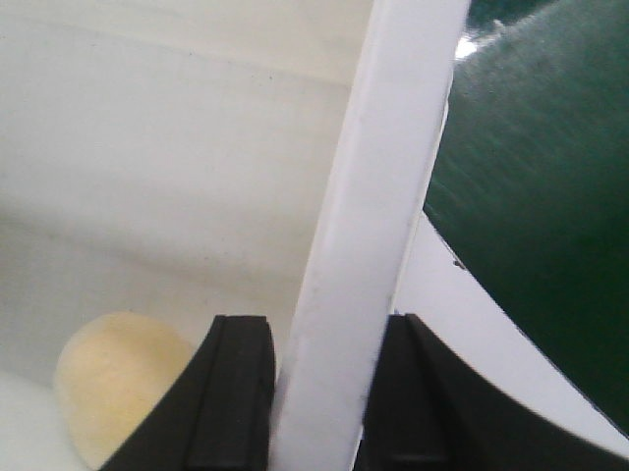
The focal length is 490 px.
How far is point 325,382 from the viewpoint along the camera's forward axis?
0.283 feet

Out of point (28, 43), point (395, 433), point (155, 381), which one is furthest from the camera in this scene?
point (28, 43)

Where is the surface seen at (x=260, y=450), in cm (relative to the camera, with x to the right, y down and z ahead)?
(-0.8, 3.7, 7.8)

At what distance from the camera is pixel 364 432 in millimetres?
86

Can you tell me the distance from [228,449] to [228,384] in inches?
0.61

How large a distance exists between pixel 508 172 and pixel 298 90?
161 mm

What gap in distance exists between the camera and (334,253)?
3.51 inches

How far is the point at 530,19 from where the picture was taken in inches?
14.68

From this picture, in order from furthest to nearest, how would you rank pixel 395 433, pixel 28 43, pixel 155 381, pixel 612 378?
pixel 28 43, pixel 612 378, pixel 155 381, pixel 395 433

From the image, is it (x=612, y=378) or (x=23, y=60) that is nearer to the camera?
(x=612, y=378)

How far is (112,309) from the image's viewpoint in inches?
13.13

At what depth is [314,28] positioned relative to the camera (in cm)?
25.7

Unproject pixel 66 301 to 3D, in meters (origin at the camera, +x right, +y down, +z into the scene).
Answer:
(-0.171, 0.057, 0.339)

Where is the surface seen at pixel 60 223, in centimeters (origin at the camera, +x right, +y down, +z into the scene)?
(-18.0, 0.2, 34.8)

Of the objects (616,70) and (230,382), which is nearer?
(230,382)

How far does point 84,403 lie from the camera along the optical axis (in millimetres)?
249

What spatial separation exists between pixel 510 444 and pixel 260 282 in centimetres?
26.3

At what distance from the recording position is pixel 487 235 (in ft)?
1.124

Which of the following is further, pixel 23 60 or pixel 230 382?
pixel 23 60

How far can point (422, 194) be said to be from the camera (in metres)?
0.091

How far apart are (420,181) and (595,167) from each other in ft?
1.020

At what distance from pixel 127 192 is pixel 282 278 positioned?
0.126 m

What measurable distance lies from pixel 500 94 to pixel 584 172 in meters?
0.081
